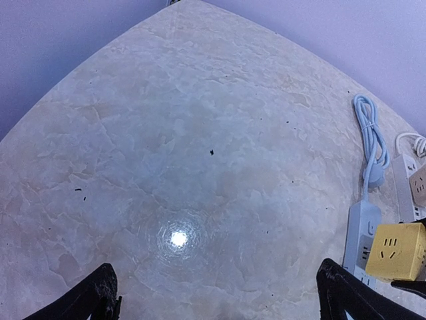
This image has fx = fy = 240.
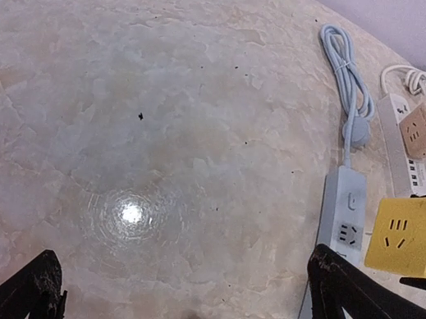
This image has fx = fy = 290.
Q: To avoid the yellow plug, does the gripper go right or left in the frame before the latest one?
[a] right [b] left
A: b
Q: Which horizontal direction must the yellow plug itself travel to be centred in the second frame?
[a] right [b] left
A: b
